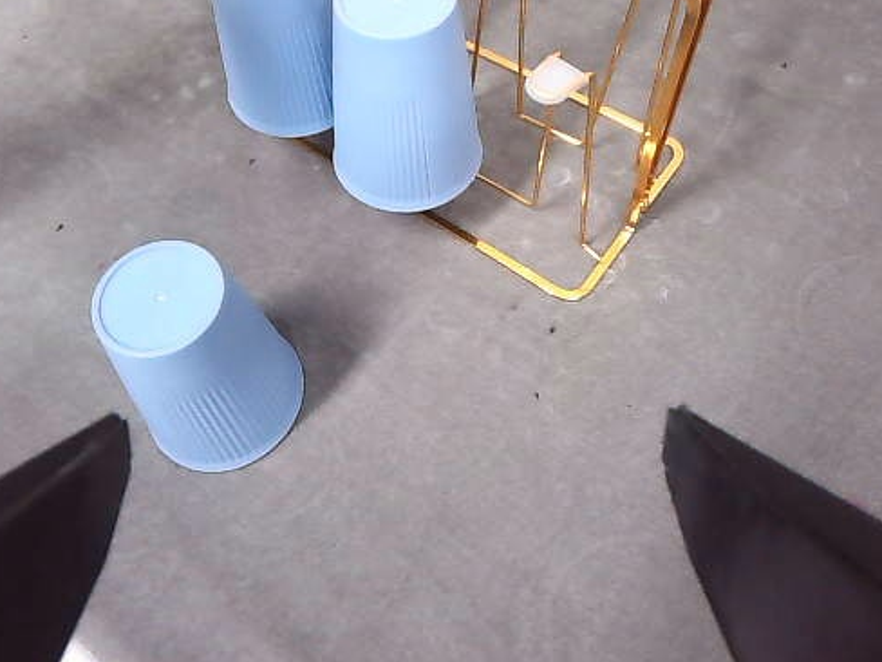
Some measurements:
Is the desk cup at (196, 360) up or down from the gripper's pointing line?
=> down
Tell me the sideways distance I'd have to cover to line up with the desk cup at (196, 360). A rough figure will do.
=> left 8 cm
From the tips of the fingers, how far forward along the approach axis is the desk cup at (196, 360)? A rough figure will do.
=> 19 cm
